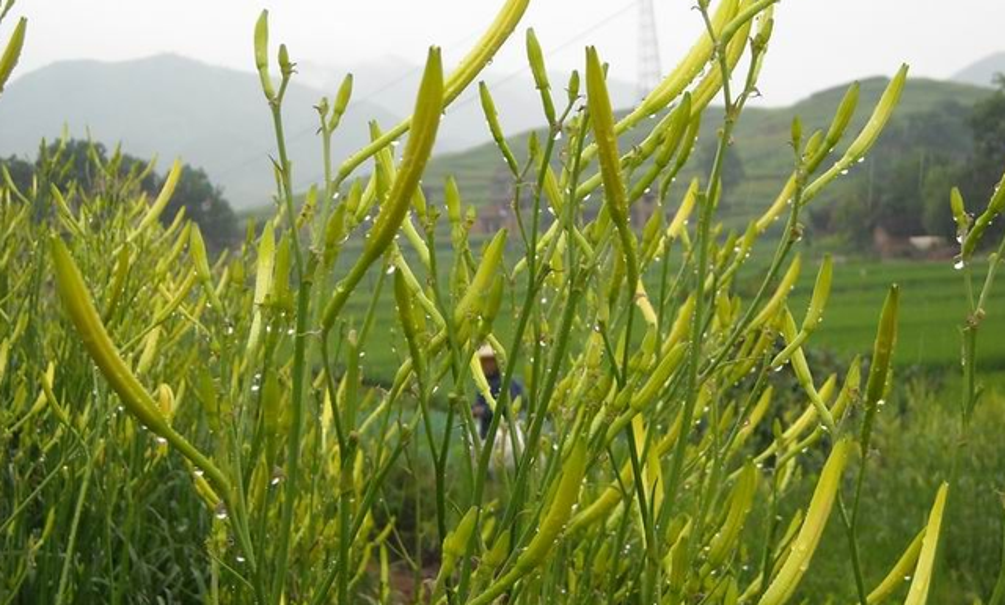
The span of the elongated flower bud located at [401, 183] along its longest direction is 12.5 centimetres.
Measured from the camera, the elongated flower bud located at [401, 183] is 69.8 centimetres away.
